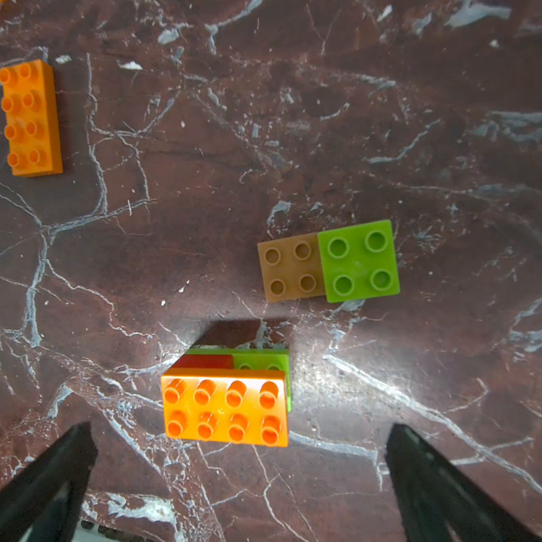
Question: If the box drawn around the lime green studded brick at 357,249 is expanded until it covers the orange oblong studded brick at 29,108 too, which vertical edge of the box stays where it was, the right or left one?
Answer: right

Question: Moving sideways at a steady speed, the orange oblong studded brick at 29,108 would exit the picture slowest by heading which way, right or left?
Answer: right

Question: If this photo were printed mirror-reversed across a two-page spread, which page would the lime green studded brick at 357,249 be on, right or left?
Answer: left

